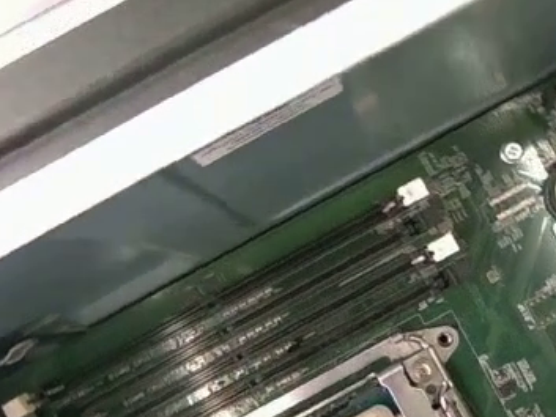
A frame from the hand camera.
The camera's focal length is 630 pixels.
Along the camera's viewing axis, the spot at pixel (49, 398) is 8.5 inches out.
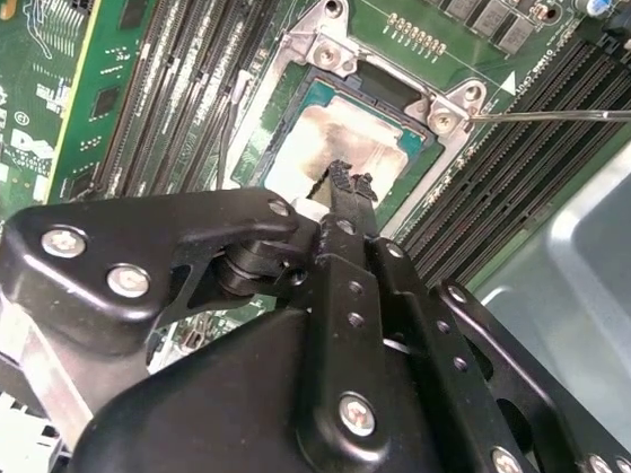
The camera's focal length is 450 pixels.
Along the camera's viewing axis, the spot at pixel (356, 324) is 3.3 inches out.
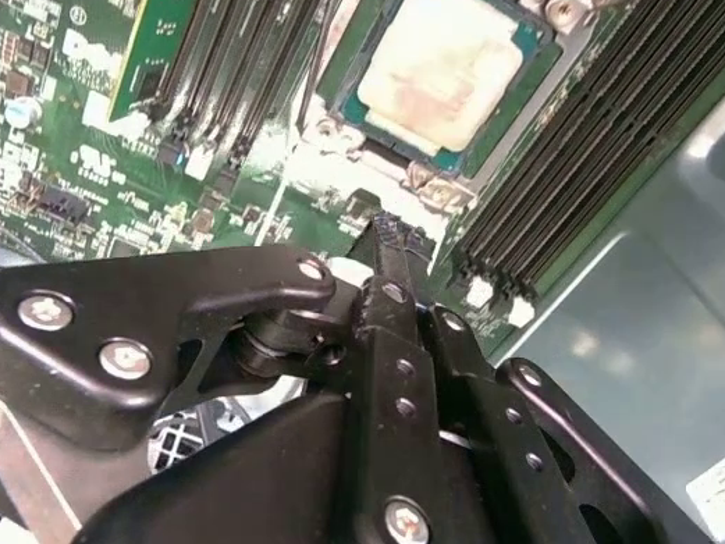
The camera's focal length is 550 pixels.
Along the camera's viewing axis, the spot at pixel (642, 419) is 6.6 inches out.
